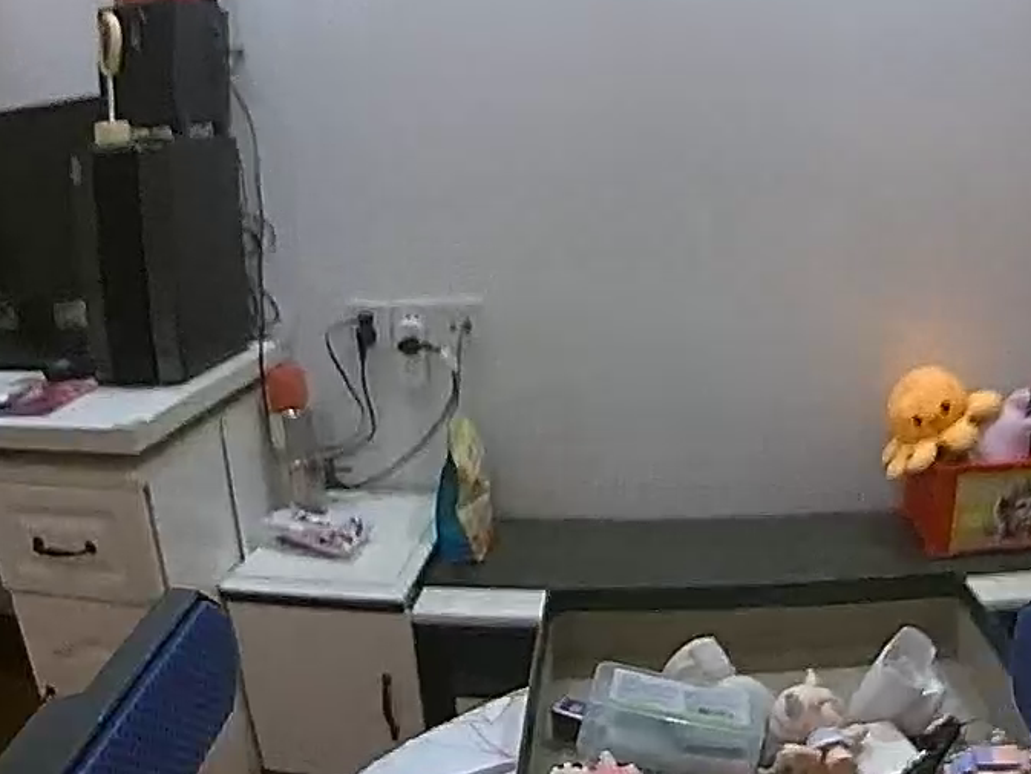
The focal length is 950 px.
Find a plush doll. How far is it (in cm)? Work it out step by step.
Position in the image: (930, 411)
Edges: (912, 473), (955, 378)
Size in the image = sqrt((955 - 912)^2 + (473 - 378)^2) = 104 px
Physical size: about 16.1 cm
Depth = focal length * physical size / size in the image = 950 * 16.1 / 104 = 147.1 cm
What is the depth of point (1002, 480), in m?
1.36
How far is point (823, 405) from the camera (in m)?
1.56
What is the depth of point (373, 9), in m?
1.48
